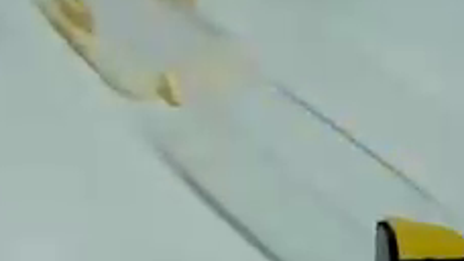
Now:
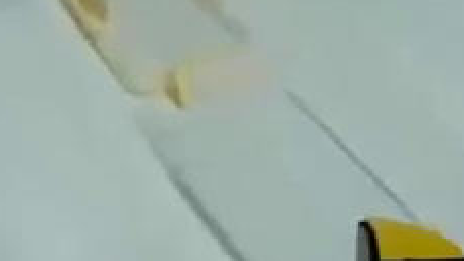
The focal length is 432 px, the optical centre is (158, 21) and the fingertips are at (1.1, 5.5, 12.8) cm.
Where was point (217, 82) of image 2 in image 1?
[207, 80]
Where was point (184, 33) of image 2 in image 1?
[168, 39]
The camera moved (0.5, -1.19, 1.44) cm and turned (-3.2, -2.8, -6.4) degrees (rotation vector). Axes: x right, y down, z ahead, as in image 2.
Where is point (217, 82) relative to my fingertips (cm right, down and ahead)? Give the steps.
In image 1: (207, 80)
Lens distortion: small
Without the rotation = (207, 80) rotated by (3.2, 2.8, 6.4) degrees = (223, 62)
Shift in y = 62 − 82 = -20 px
Pixels from centre = 62 − 21 = 41 px
Depth = (focal length × move down − pixels from centre × move ahead) ÷ shift = (432 × (-1.19) − 41 × 1.44) ÷ (-20) = (-514.08 − 59.04) ÷ (-20) = -573.12 ÷ (-20) = 28.7 cm
Right of the camera = (x − centre x) × depth ÷ focal length = (217 − 158) × 28.7 ÷ 432 = 3.9 cm
Down from the camera = (y − centre y) × depth ÷ focal length = (82 − 21) × 28.7 ÷ 432 = 4.1 cm
Offset = (right, down, depth) − fingertips = (3.9, 4.1, 28.7) − (1.1, 5.5, 12.8) = (2.8, -1.4, 15.9) cm
Between the fingers? no
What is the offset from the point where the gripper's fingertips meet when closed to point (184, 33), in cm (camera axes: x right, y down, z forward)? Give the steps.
In image 1: (168, 39)
Lens distortion: small
Without the rotation = (168, 39) rotated by (3.2, 2.8, 6.4) degrees = (188, 17)
Shift in y = 17 − 33 = -16 px
Pixels from centre = 17 − 21 = -4 px
Depth = (focal length × move down − pixels from centre × move ahead) ÷ shift = (432 × (-1.19) − (-4) × 1.44) ÷ (-16) = (-514.08 − (-5.76)) ÷ (-16) = -508.32 ÷ (-16) = 31.8 cm
Right of the camera = (x − centre x) × depth ÷ focal length = (184 − 158) × 31.8 ÷ 432 = 1.9 cm
Down from the camera = (y − centre y) × depth ÷ focal length = (33 − 21) × 31.8 ÷ 432 = 0.9 cm
Offset = (right, down, depth) − fingertips = (1.9, 0.9, 31.8) − (1.1, 5.5, 12.8) = (0.8, -4.6, 19.0) cm
Between the fingers? no
